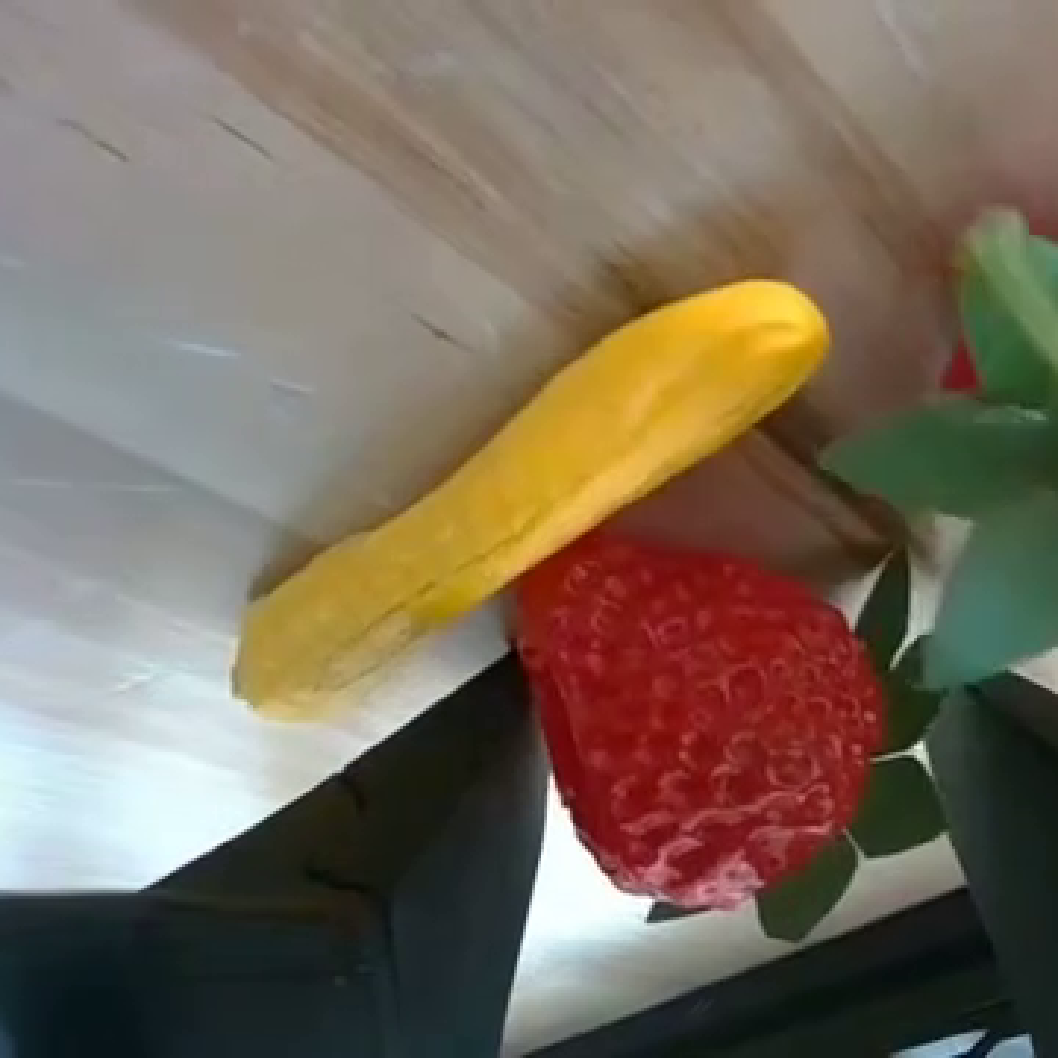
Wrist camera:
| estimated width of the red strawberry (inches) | 1.2 |
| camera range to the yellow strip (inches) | 3.1 |
